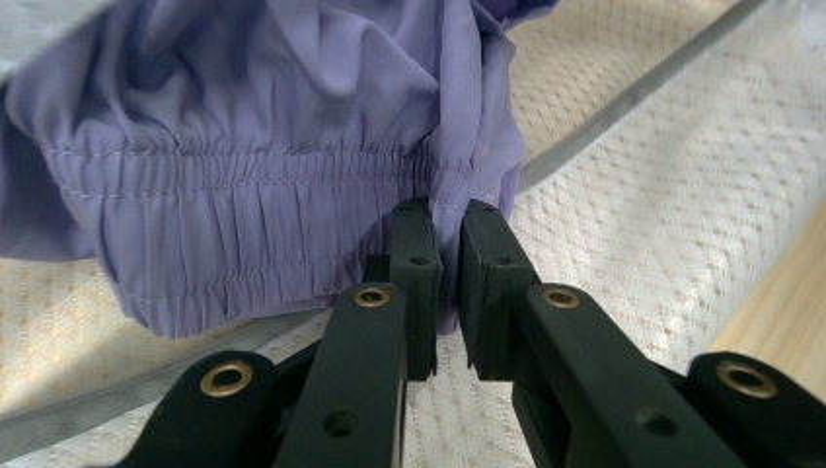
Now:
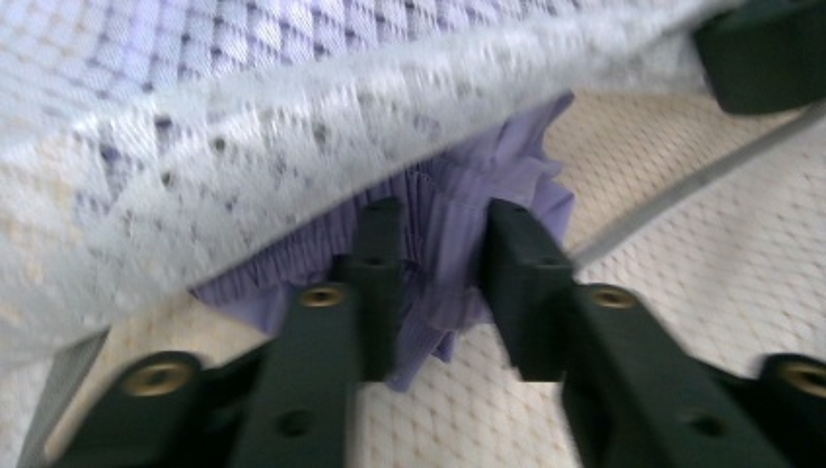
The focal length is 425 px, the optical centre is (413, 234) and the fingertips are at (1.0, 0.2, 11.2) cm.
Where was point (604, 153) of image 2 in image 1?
[539, 77]
